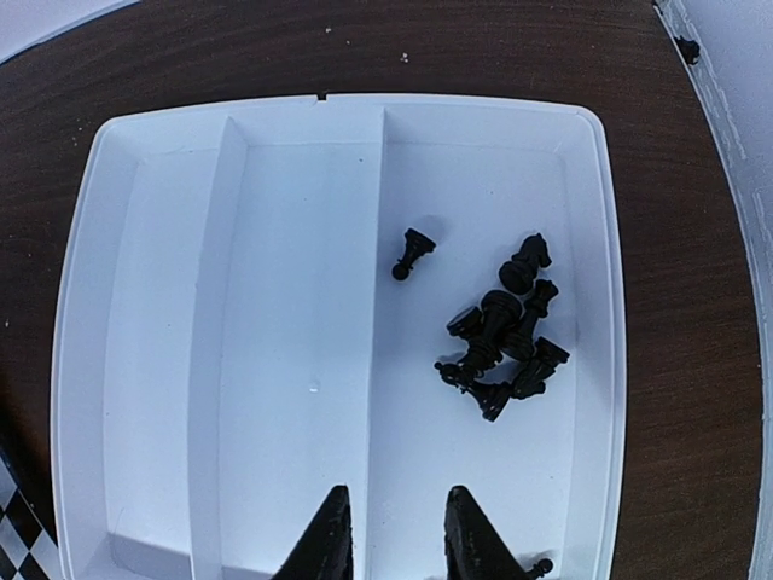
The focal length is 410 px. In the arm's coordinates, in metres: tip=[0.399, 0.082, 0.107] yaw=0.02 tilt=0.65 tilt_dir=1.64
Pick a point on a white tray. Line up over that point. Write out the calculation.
White tray: pixel (245, 355)
Going straight down, the gripper lands at: (405, 448)
Offset right in the image: about -0.078 m
Offset up in the image: about 0.044 m
Image right, in the arm's axes = (cos(yaw), sin(yaw)) = (cos(0.02), sin(0.02)) = (1.000, 0.020)
Image up, in the arm's axes = (-sin(yaw), cos(yaw)) = (-0.020, 1.000)
Move = offset right * image right + offset up * image up = -0.078 * (1.000, 0.020) + 0.044 * (-0.020, 1.000) = (-0.079, 0.042) m
Goal = tip + move = (0.399, 0.082) + (-0.079, 0.042) = (0.320, 0.124) m
Length of the move = sqrt((-0.079)^2 + 0.042^2) = 0.089 m
Lined up to begin with (within 0.02 m)? 0.089 >= 0.02, so no
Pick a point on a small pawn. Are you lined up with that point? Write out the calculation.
Small pawn: pixel (516, 343)
Going straight down, the gripper lands at: (405, 448)
Offset right in the image: about 0.051 m
Offset up in the image: about 0.047 m
Image right, in the arm's axes = (cos(yaw), sin(yaw)) = (cos(0.02), sin(0.02)) = (1.000, 0.020)
Image up, in the arm's axes = (-sin(yaw), cos(yaw)) = (-0.020, 1.000)
Move = offset right * image right + offset up * image up = 0.051 * (1.000, 0.020) + 0.047 * (-0.020, 1.000) = (0.050, 0.048) m
Goal = tip + move = (0.399, 0.082) + (0.050, 0.048) = (0.449, 0.130) m
Length of the move = sqrt(0.050^2 + 0.048^2) = 0.069 m
Lined up (within 0.02 m)? 0.069 >= 0.02, so no
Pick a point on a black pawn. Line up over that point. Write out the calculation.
Black pawn: pixel (419, 244)
Going straight down, the gripper lands at: (405, 448)
Offset right in the image: about 0.009 m
Offset up in the image: about 0.095 m
Image right, in the arm's axes = (cos(yaw), sin(yaw)) = (cos(0.02), sin(0.02)) = (1.000, 0.020)
Image up, in the arm's axes = (-sin(yaw), cos(yaw)) = (-0.020, 1.000)
Move = offset right * image right + offset up * image up = 0.009 * (1.000, 0.020) + 0.095 * (-0.020, 1.000) = (0.007, 0.095) m
Goal = tip + move = (0.399, 0.082) + (0.007, 0.095) = (0.406, 0.177) m
Length of the move = sqrt(0.007^2 + 0.095^2) = 0.095 m
Lined up to begin with (within 0.02 m)? 0.095 >= 0.02, so no
